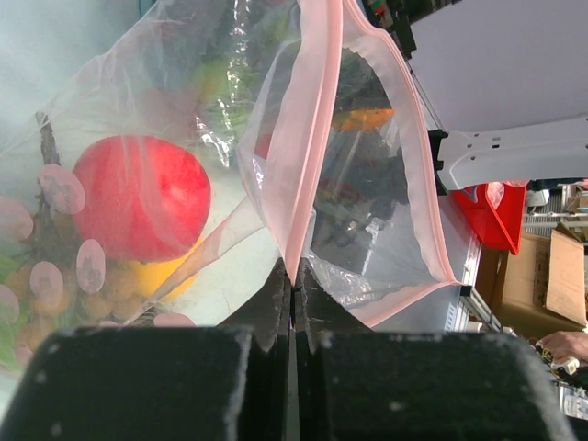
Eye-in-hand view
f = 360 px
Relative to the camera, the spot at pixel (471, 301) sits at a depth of 86.1 cm.
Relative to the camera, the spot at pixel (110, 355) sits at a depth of 3.3 cm.
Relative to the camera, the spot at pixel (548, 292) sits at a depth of 107.7 cm.
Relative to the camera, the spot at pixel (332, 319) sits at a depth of 8.6 cm.
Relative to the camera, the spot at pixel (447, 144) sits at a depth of 46.3 cm.
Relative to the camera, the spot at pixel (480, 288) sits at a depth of 123.5 cm.
